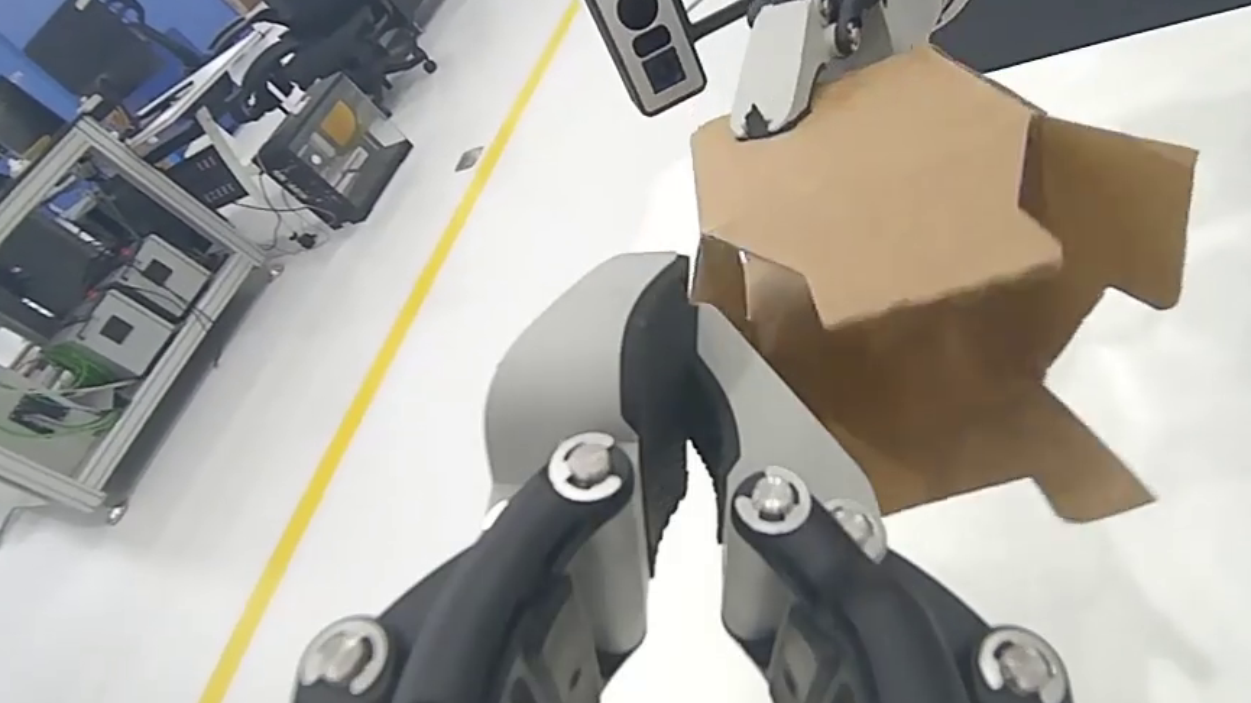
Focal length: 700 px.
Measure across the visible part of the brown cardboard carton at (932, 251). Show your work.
Physical size ≈ 12.0 cm
Edge pixels: (904, 508), (953, 63)
Size in the image = √((953 - 904)² + (508 - 63)²) = 448 px
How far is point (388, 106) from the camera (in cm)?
357.4
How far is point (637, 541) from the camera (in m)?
0.09
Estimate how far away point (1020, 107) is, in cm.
15.8
